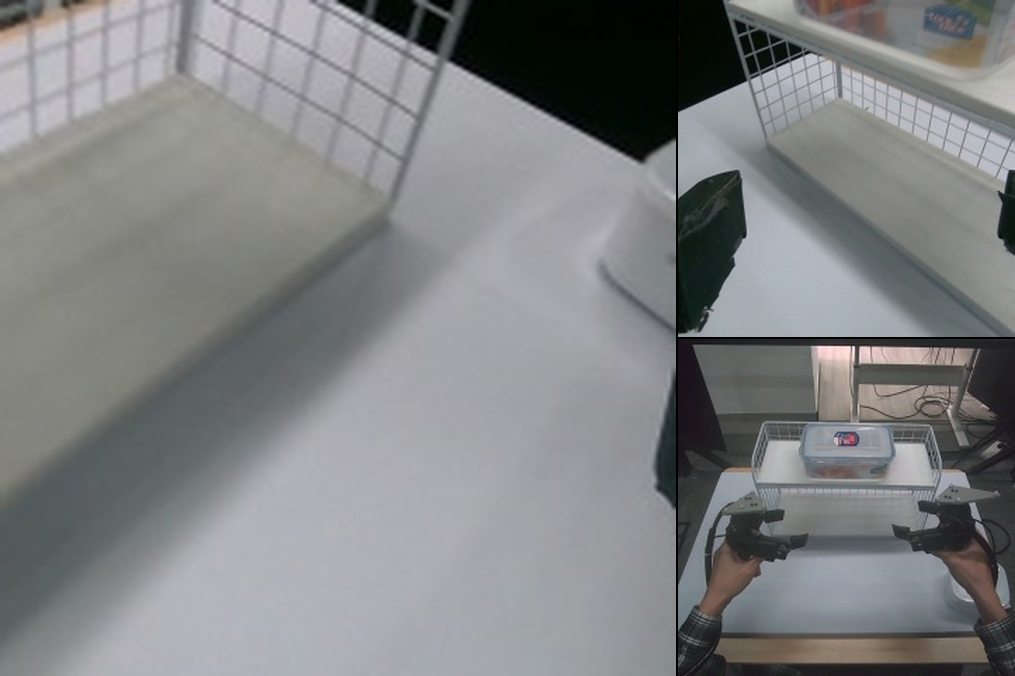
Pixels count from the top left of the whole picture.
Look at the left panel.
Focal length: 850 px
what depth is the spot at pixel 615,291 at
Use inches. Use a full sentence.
In this image, the depth of the spot at pixel 615,291 is roughly 18.4 inches.
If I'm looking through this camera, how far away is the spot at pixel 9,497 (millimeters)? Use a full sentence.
In camera coordinates, the spot at pixel 9,497 has a depth of 285 millimeters.
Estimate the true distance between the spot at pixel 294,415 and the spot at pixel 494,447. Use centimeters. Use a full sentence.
As the crow flies, the spot at pixel 294,415 to the spot at pixel 494,447 is 8.7 centimeters.
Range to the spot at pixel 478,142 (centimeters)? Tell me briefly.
The spot at pixel 478,142 sits 53.9 centimeters from the camera.
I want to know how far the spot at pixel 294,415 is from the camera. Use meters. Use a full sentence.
The z-distance from the camera to the spot at pixel 294,415 is 0.356 meters.
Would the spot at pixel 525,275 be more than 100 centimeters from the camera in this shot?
no
